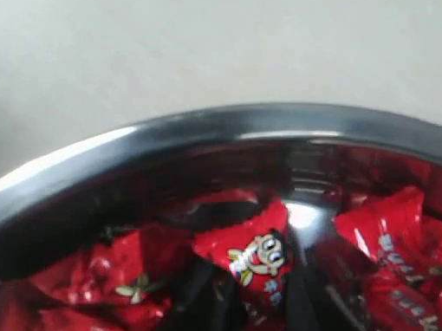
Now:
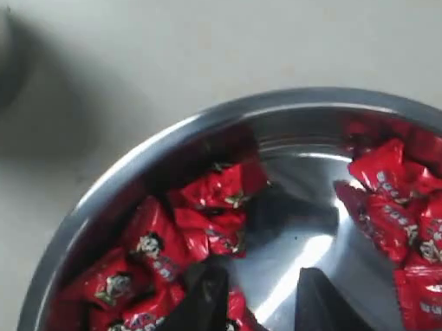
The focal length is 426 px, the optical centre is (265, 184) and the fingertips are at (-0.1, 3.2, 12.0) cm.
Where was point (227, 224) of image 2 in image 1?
[138, 320]
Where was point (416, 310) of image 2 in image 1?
out of view
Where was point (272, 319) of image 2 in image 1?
out of view
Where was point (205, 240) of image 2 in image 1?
out of view
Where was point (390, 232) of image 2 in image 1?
[399, 330]
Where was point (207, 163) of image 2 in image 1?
[98, 225]
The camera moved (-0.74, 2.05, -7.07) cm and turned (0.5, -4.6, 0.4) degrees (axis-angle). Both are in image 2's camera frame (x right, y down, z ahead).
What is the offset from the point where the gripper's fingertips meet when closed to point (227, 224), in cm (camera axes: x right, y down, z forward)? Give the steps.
In image 1: (138, 320)
Lens distortion: small
Without the rotation = (138, 320) rotated by (-0.5, 4.6, -0.4) degrees = (175, 322)
Parallax in y = 322 - 224 = 98 px
Pixels from centre = 322 - 184 = 138 px
Depth = (focal length × move down - pixels from centre × move ahead) / parallax = (426 × 2.05 - 138 × (-7.07)) / 98 = (873.3 - (-975.66)) / 98 = 1848.96 / 98 = 18.9 cm
Right of the camera = (x - centre x) × depth / focal length = (227 - 265) × 18.9 / 426 = -1.7 cm
Down from the camera = (y - centre y) × depth / focal length = (224 - 184) × 18.9 / 426 = 1.8 cm
From the fingertips = (right, down, depth) - fingertips = (-1.7, 1.8, 18.9) - (-0.1, 3.2, 12.0) = (-1.6, -1.4, 6.9) cm
If I closed now, would that point be between the fingertips? no
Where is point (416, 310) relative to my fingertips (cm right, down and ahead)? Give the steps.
In image 1: out of view, so can't triangulate
Depth ≈ 19.8 cm
Right of the camera = (x - centre x) × depth / focal length = (416 - 265) × 19.8 / 426 = 7.0 cm
Down from the camera = (y - centre y) × depth / focal length = (310 - 184) × 19.8 / 426 = 5.9 cm
From the fingertips = (right, down, depth) - fingertips = (7.0, 5.9, 19.8) - (-0.1, 3.2, 12.0) = (7.1, 2.7, 7.8) cm
If I closed now, would that point be between the fingertips? no
